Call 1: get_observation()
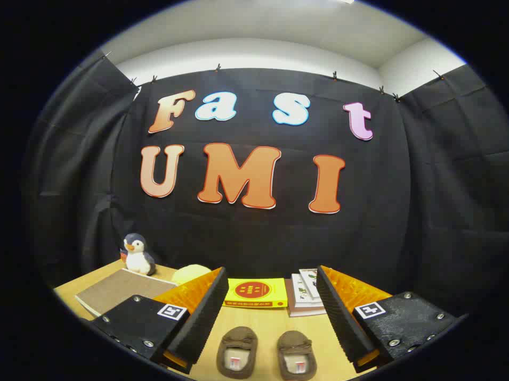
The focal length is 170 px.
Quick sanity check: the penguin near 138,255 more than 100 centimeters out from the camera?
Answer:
No.
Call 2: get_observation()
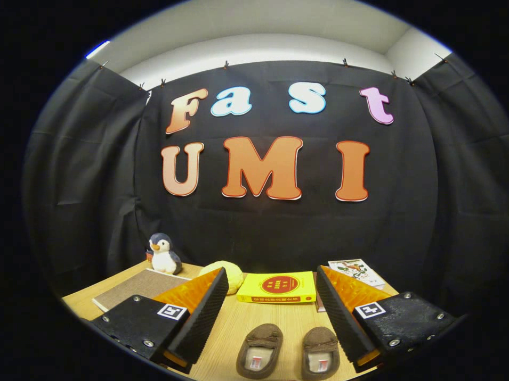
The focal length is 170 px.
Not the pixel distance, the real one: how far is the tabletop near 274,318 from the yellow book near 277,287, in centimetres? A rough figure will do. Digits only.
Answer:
12
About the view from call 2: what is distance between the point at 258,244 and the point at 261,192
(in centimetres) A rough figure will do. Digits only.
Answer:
28
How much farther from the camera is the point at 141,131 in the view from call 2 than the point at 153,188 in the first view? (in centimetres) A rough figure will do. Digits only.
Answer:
18
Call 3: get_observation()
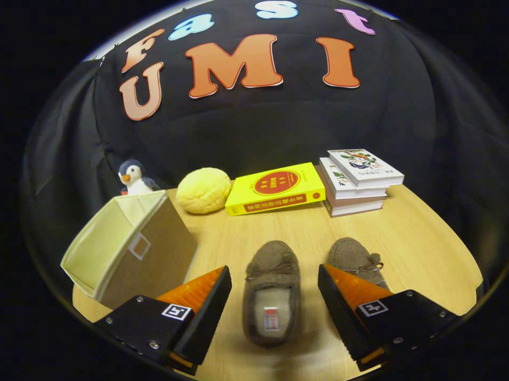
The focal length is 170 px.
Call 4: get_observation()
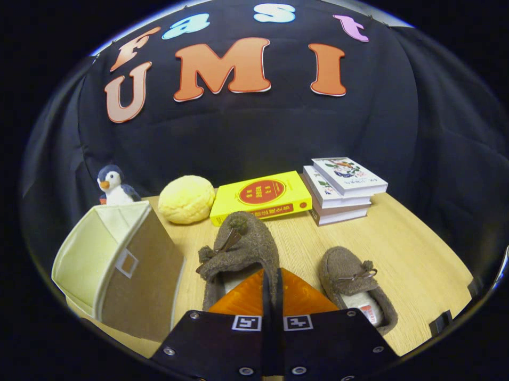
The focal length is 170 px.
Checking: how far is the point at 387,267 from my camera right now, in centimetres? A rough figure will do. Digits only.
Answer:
24
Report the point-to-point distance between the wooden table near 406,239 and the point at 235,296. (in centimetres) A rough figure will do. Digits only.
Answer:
43
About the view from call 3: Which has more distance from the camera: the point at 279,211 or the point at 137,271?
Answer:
point at 279,211
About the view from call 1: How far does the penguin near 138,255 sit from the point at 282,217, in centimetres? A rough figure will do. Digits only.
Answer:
66
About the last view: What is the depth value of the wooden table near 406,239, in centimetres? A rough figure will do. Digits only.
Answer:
28
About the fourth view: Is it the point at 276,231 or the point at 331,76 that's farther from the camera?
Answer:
point at 331,76
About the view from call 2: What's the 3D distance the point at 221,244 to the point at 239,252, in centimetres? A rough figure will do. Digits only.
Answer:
10
